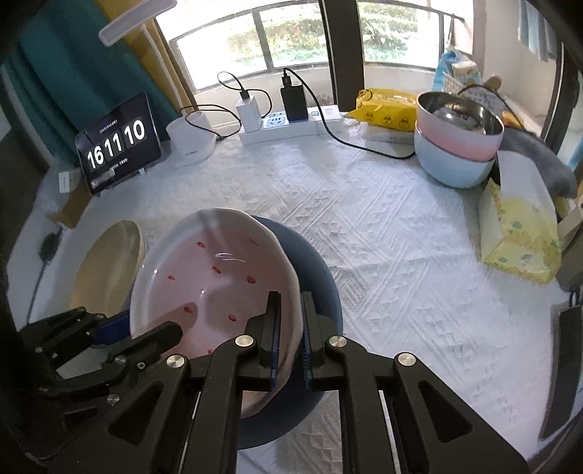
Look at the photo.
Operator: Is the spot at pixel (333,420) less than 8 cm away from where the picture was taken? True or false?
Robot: false
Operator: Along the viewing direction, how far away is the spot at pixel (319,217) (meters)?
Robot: 0.259
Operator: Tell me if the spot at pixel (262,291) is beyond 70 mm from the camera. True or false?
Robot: true
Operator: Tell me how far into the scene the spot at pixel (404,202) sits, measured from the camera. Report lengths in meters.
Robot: 0.244
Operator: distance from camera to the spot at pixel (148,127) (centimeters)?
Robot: 37.9
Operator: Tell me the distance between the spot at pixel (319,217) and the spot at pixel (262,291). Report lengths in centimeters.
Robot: 13.6
